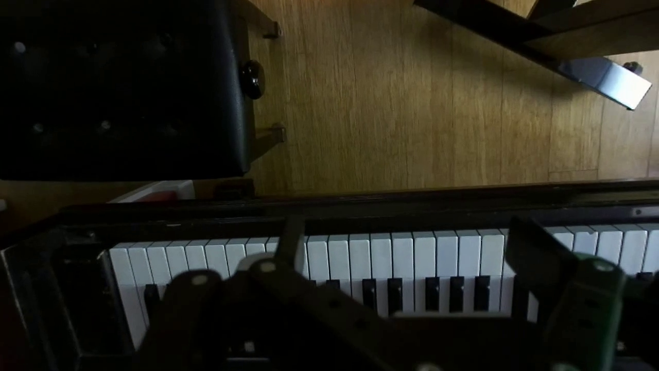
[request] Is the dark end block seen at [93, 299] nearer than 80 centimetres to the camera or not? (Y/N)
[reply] Y
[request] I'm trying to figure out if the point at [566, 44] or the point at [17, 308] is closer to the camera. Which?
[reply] the point at [17, 308]
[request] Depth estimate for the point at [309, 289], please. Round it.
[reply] about 10 centimetres
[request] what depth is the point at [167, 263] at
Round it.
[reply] about 44 centimetres
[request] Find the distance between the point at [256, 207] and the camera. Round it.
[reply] about 47 centimetres
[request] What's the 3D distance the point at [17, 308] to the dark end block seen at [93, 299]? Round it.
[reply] about 7 centimetres
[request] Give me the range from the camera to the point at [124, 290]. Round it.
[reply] about 46 centimetres
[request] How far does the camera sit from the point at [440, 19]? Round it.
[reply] about 103 centimetres
